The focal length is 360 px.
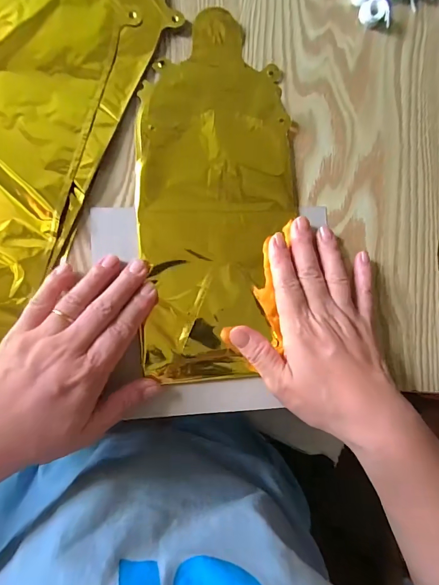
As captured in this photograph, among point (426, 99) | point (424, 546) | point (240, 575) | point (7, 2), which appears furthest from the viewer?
point (426, 99)

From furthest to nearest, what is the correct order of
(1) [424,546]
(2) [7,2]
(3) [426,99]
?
1. (3) [426,99]
2. (2) [7,2]
3. (1) [424,546]

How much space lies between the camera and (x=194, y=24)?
31.5cm

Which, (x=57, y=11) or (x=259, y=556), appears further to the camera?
(x=57, y=11)

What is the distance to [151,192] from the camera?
0.291m

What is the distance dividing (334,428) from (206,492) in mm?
123

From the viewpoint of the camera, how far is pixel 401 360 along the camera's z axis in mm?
301

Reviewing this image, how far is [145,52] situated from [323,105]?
15.6 cm

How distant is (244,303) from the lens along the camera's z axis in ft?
0.951

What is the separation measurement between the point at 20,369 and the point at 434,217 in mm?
352

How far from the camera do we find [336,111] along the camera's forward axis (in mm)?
323

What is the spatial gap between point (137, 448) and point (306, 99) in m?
0.339

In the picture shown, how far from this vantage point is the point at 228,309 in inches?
11.34

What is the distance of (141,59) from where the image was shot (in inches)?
11.89

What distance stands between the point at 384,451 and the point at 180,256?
199mm

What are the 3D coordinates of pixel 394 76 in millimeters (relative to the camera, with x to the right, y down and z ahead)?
(158, -195, 336)

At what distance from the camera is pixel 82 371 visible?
229 mm

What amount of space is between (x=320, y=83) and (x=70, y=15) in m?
0.211

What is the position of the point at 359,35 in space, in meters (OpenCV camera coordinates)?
(0.127, -0.231, 0.337)

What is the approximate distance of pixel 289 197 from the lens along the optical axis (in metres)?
0.305

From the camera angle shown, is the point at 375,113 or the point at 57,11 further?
the point at 375,113

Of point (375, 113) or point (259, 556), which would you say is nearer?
point (259, 556)

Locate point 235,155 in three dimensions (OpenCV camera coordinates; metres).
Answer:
(0.013, -0.112, 0.303)
